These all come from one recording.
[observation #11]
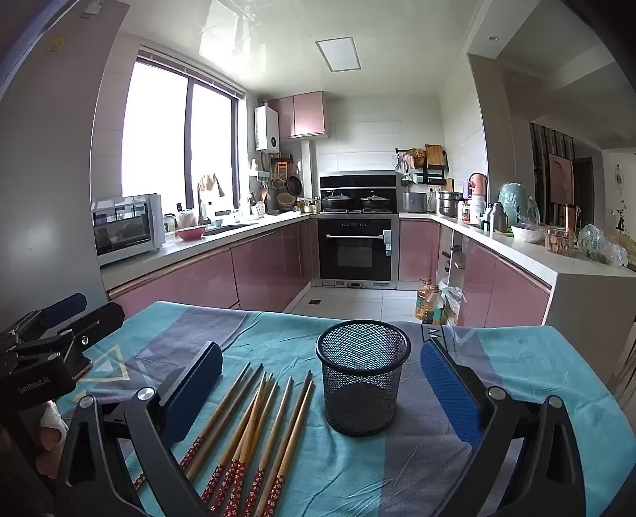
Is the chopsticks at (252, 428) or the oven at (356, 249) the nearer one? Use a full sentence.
Checking the chopsticks at (252, 428) against the oven at (356, 249), the one with less depth is the chopsticks.

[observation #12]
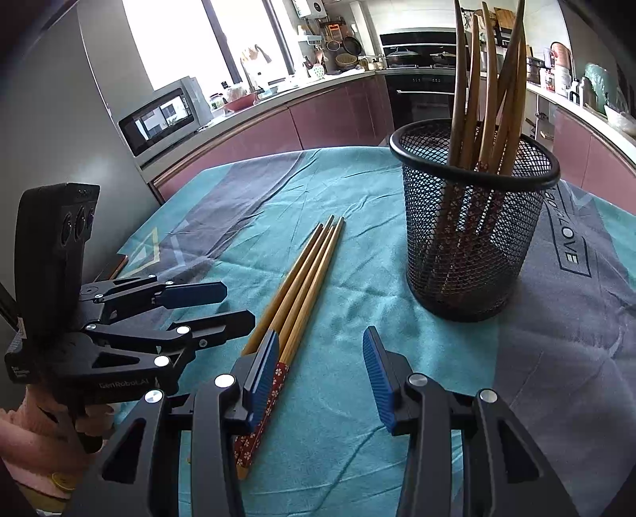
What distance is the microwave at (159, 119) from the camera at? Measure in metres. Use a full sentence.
Seen from the camera, the microwave at (159, 119) lies at a depth of 0.61 m.

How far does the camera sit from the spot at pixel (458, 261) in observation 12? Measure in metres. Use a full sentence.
The spot at pixel (458, 261) in observation 12 sits 0.11 m from the camera.

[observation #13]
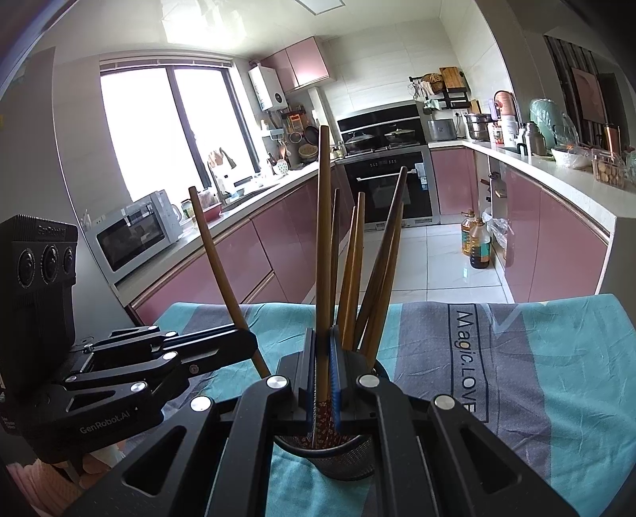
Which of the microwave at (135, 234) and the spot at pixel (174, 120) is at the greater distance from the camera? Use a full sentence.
Between the microwave at (135, 234) and the spot at pixel (174, 120), the greater distance from the camera belongs to the spot at pixel (174, 120).

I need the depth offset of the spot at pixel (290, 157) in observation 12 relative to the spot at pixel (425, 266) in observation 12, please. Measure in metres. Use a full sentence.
Along the optical axis, the spot at pixel (290, 157) in observation 12 lies beyond the spot at pixel (425, 266) in observation 12 by 0.22 m.

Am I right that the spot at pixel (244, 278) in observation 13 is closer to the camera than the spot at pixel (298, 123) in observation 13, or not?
Yes

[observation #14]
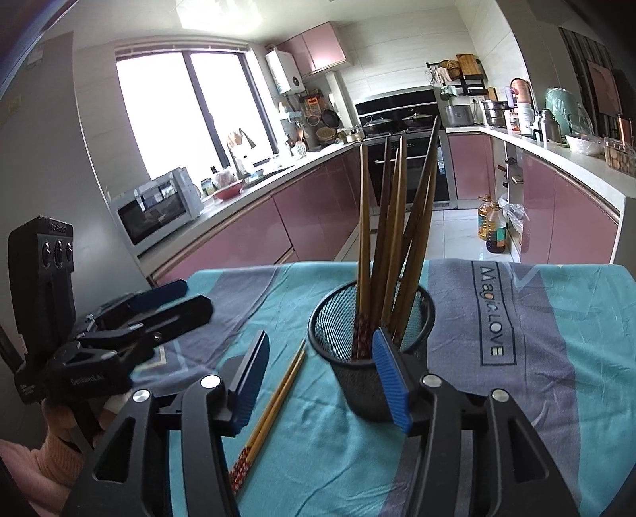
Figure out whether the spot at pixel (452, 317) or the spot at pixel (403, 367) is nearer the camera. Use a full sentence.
Looking at the spot at pixel (403, 367) and the spot at pixel (452, 317), the camera sits closer to the spot at pixel (403, 367).

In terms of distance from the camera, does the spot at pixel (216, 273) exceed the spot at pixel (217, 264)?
No

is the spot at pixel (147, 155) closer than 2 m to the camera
Yes

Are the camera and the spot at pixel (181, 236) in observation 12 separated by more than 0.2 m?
Yes

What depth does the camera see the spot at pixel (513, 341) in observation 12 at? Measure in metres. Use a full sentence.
The estimated depth of the spot at pixel (513, 341) in observation 12 from the camera is 0.11 m.

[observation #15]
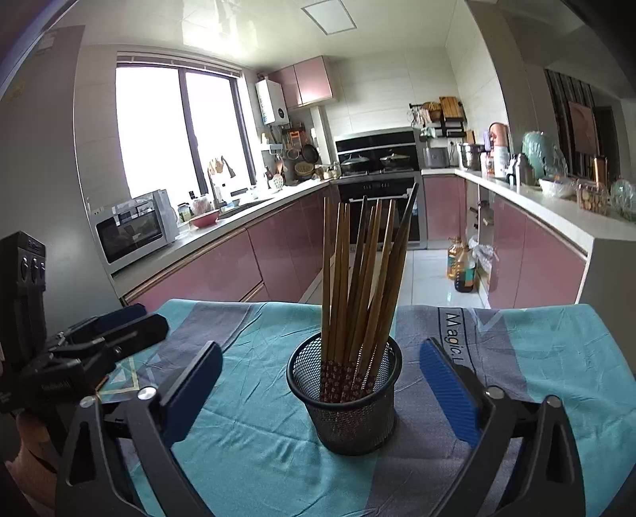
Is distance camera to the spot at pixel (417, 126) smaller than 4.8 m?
Yes

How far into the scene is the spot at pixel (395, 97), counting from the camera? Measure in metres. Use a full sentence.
The camera sees the spot at pixel (395, 97) at a depth of 2.07 m.

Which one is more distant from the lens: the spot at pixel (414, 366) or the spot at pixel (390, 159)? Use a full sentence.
Of the spot at pixel (414, 366) and the spot at pixel (390, 159), the camera is farther from the spot at pixel (390, 159).

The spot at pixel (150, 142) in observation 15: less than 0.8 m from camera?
No

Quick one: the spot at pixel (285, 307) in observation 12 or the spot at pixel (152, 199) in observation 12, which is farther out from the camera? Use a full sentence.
Of the spot at pixel (152, 199) in observation 12 and the spot at pixel (285, 307) in observation 12, the more remote from the camera is the spot at pixel (152, 199) in observation 12.

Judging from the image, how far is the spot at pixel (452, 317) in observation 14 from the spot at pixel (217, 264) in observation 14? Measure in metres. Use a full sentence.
The actual distance between the spot at pixel (452, 317) in observation 14 and the spot at pixel (217, 264) in observation 14 is close to 0.85 m.

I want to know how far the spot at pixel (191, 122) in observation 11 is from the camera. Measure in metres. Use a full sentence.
The range from the camera to the spot at pixel (191, 122) in observation 11 is 1.52 m.

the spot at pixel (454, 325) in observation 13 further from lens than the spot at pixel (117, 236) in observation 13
No

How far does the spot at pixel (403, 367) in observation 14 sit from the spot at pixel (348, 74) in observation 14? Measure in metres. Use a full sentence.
The vector from the spot at pixel (348, 74) in observation 14 to the spot at pixel (403, 367) in observation 14 has a length of 3.02 m.

